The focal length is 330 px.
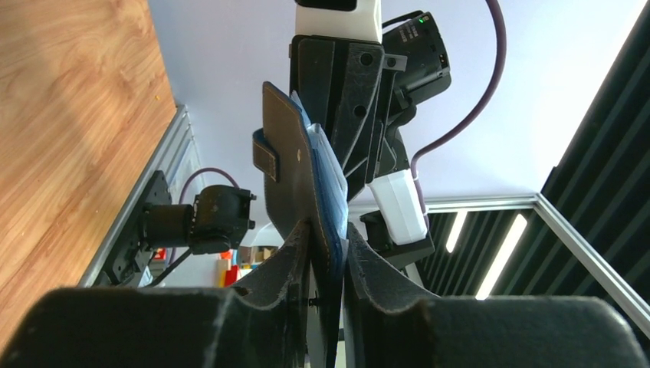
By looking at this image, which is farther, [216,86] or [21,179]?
[216,86]

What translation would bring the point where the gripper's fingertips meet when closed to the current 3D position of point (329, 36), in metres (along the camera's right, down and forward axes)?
(0.001, -0.114, 0.063)

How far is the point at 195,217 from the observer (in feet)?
1.480

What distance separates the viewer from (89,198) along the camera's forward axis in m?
0.352

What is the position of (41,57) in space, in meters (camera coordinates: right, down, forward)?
(-0.258, -0.115, 0.291)

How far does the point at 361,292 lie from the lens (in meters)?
0.072

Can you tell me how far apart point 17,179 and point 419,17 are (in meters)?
0.354

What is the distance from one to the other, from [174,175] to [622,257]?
2.386 metres

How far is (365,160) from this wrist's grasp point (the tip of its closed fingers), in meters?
0.105

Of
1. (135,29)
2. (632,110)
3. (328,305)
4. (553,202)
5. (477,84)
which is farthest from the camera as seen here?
(553,202)

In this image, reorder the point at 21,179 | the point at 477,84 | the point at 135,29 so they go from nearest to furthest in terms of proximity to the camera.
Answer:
the point at 21,179 < the point at 135,29 < the point at 477,84

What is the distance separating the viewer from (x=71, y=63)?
0.332 meters

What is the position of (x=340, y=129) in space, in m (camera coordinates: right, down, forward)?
(0.006, -0.036, 0.208)

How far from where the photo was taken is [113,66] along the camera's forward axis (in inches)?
16.22

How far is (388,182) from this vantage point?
0.408m

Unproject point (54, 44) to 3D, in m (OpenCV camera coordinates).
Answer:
(-0.260, -0.134, 0.308)

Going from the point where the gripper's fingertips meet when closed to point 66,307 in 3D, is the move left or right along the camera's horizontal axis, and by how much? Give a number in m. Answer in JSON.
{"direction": "left", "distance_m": 0.025}

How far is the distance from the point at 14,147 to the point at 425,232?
47.7 centimetres

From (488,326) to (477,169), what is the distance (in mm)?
915

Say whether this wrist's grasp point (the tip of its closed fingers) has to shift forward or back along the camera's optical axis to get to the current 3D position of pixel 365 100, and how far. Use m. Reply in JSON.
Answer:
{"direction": "forward", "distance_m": 0.059}

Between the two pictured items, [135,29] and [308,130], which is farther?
[135,29]

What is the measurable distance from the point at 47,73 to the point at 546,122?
3.036ft

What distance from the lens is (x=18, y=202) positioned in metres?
0.260

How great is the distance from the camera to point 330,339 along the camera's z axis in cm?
11.6

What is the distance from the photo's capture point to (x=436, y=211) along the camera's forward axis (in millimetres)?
915

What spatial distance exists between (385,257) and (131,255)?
0.355 metres

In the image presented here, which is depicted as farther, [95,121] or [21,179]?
[95,121]
